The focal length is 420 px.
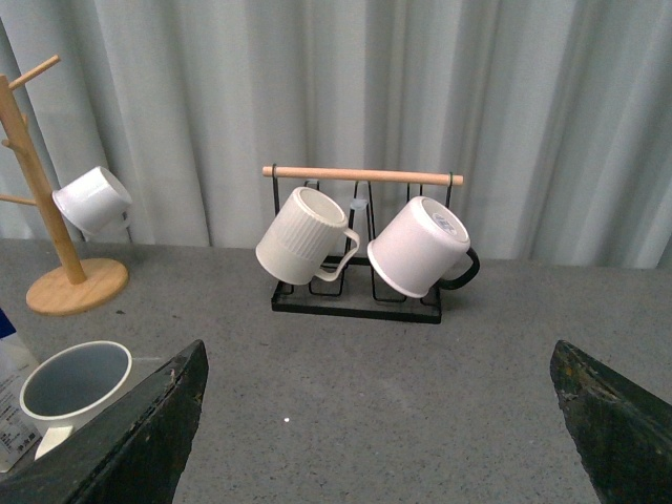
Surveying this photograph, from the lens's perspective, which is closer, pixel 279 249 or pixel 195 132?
pixel 279 249

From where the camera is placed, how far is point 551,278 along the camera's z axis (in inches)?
25.03

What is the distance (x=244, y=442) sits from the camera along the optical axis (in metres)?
0.39

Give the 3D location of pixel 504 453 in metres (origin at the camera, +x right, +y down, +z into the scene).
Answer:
(0.154, 0.180, 0.381)

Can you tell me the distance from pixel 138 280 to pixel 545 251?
2.175 ft

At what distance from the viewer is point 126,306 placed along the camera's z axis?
1.888 feet

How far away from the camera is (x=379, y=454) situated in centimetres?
38.1

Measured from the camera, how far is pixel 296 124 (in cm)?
61.2

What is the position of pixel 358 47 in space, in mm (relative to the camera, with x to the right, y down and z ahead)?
(28, -272, 540)

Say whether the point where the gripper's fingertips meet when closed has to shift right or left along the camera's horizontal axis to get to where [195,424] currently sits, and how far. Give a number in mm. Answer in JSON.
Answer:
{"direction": "left", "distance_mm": 39}

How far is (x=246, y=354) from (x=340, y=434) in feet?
0.51

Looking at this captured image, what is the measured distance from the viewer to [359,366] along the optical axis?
47.6cm

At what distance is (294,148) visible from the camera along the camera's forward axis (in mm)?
628

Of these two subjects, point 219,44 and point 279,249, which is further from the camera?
point 219,44

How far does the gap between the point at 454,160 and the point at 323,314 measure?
0.990 ft

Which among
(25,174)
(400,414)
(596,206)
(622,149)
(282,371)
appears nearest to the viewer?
(400,414)

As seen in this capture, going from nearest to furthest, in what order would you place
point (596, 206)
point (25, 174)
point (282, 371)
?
point (282, 371) < point (25, 174) < point (596, 206)

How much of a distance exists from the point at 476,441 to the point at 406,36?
19.91 inches

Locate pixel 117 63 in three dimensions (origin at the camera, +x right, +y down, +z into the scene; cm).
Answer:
(-28.9, -25.5, 54.5)

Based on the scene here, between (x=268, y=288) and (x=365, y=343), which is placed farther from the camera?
(x=268, y=288)

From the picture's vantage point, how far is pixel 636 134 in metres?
0.57

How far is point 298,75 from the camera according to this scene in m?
0.58

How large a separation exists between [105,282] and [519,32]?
0.67 metres

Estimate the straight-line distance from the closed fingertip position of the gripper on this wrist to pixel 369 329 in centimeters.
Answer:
43.9

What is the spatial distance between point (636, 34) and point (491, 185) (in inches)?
9.90

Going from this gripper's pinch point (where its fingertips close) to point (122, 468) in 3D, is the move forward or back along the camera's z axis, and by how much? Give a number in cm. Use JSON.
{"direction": "back", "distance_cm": 3.4}

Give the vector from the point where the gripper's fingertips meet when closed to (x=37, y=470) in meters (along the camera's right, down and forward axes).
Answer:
(-0.052, 0.009, -0.040)
